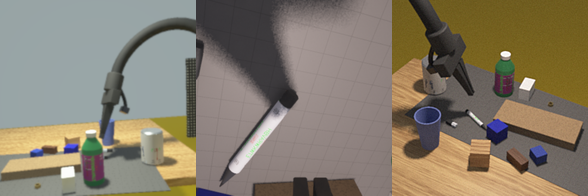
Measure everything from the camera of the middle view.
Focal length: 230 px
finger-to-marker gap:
7 centimetres.
